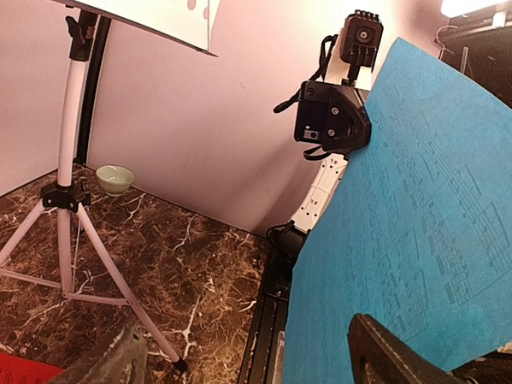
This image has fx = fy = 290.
What's the approach distance from the fingertips to the blue sheet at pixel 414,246? (in mm) Digits only.
33
From the wrist camera view, how far is the tripod leg at pixel 38,209 from the fingertips? (in mm) Digits only.
348
How far do I need to slide sideways to line up with the blue sheet? (in mm) Digits only. Positive means right.
78
Based on the wrist camera, what up or down move of the end effector aligns it with the blue sheet? (in mm) Digits only. Positive means down.
-11
